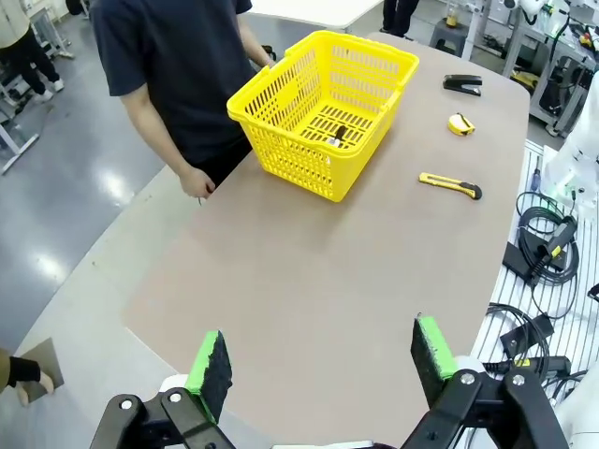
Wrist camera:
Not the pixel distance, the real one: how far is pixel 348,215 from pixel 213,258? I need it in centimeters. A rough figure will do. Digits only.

27

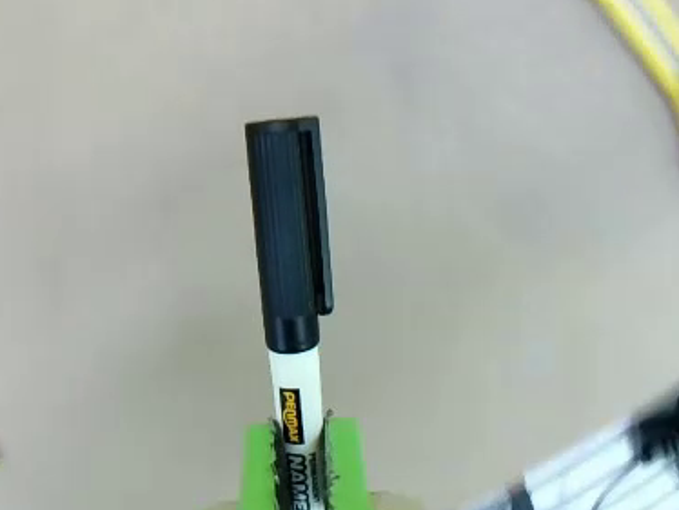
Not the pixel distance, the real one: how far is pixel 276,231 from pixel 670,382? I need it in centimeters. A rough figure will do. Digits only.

26

